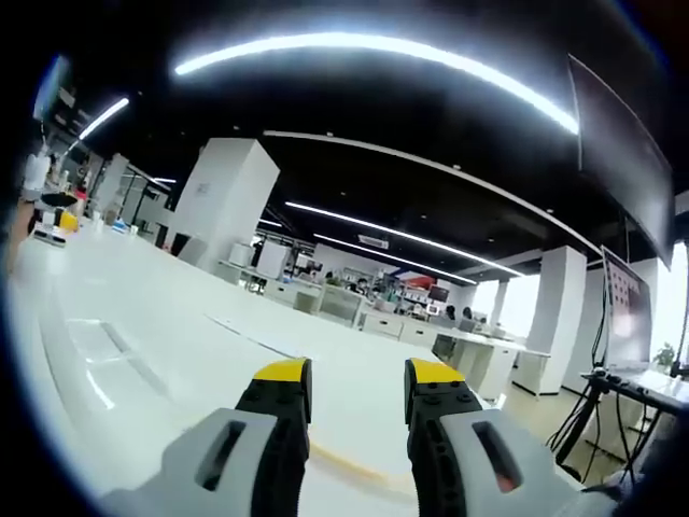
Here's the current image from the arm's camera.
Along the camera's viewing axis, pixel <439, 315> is 423 cm out.
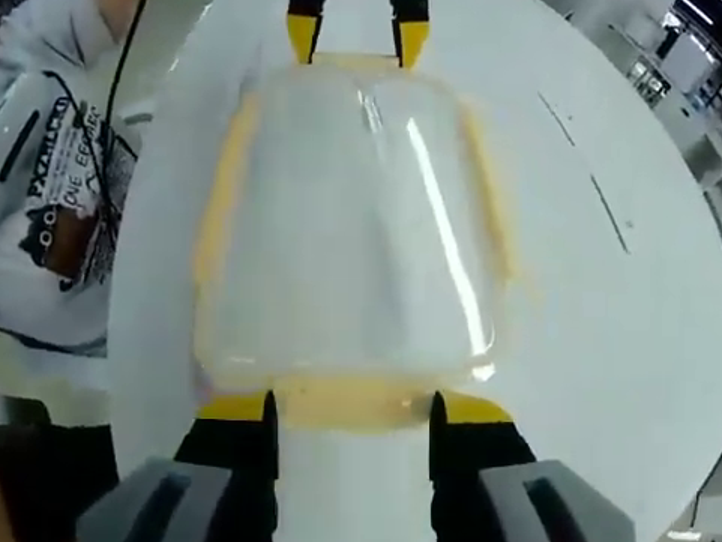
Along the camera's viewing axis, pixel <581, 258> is 28 cm out.
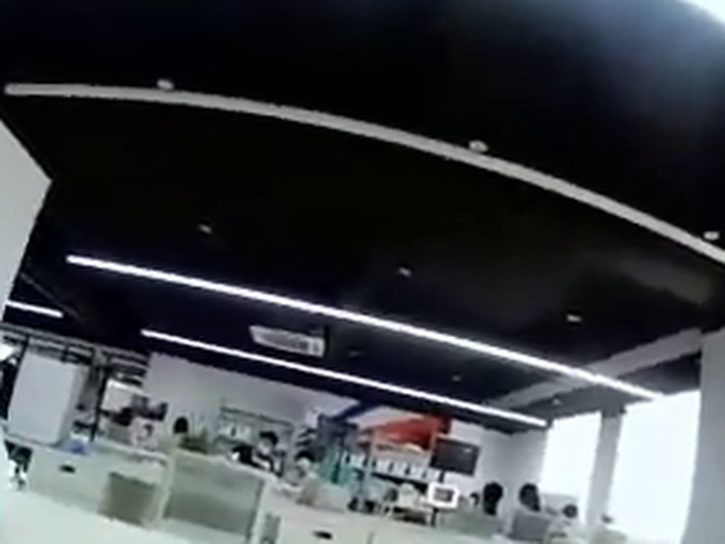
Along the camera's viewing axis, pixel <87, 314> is 431 cm out.
